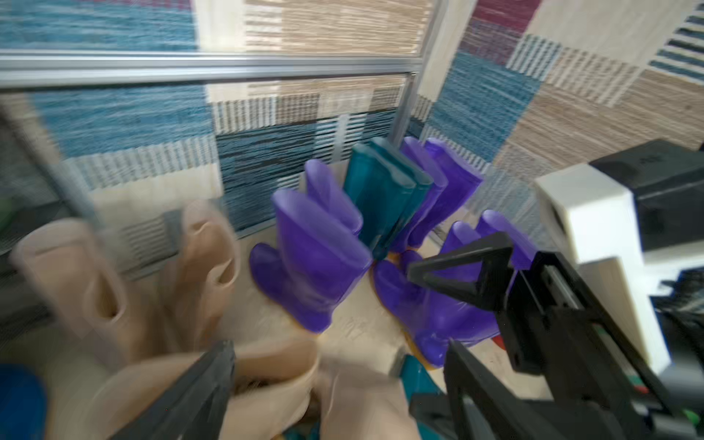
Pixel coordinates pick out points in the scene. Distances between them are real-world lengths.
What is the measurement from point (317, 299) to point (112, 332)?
255 millimetres

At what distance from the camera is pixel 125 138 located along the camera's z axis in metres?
0.39

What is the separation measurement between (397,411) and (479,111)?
0.64 m

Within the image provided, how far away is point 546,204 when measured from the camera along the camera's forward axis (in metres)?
0.12

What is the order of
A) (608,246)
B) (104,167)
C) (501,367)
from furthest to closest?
1. (501,367)
2. (104,167)
3. (608,246)

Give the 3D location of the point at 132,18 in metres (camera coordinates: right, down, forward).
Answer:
(-0.263, -0.232, 0.310)

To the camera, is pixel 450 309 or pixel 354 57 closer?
pixel 450 309

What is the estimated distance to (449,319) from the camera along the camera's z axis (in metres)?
0.42

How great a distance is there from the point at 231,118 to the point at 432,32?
0.55m

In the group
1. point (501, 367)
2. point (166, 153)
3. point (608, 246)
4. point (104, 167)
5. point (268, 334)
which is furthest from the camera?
point (501, 367)

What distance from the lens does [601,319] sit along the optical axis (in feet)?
0.42

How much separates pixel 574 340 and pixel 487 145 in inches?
24.19

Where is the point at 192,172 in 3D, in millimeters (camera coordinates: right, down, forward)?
(-294, -78, 492)

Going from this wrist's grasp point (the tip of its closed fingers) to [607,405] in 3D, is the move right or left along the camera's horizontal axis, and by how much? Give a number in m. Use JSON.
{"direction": "right", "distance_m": 0.120}

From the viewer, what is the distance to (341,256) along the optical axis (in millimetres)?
317

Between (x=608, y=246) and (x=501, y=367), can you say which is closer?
(x=608, y=246)

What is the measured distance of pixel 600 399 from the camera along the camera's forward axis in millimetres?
115

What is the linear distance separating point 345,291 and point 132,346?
0.817 ft

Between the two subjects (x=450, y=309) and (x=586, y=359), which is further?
(x=450, y=309)

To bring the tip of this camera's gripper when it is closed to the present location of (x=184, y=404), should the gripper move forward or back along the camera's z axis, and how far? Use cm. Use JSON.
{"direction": "back", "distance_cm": 2.9}

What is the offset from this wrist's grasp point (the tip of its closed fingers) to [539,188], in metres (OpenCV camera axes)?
(0.097, -0.062, 0.024)

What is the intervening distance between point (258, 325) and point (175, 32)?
18.80 inches

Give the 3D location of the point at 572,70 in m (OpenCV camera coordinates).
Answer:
(0.455, -0.262, 0.480)

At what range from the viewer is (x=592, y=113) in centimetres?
47.5

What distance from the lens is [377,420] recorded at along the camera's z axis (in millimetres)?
315

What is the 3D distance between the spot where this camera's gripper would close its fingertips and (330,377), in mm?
354

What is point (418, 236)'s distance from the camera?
66.7 centimetres
